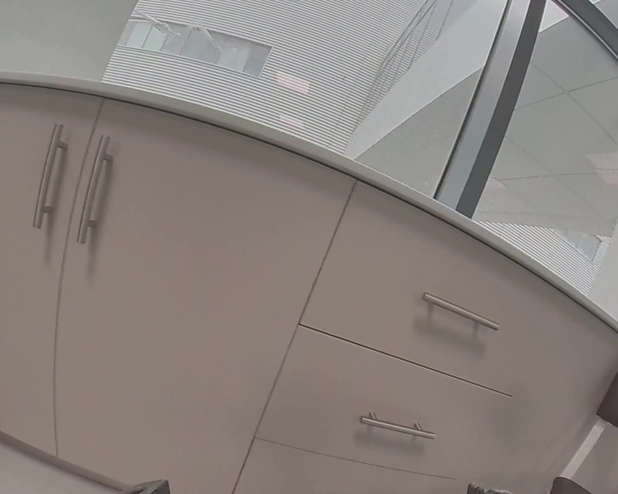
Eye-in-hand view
Operator: At what distance from the camera does point x=130, y=189 appear in m?
Robot: 0.414
Operator: Could you work out the distance between point x=130, y=189 and point x=48, y=205 in m?
Robot: 0.142
Operator: distance from point x=389, y=373 to point x=232, y=196 in m?
Robot: 0.358
Operator: What's the spatial distance between point x=574, y=266 and point x=130, y=98 in m?
Robot: 1.433
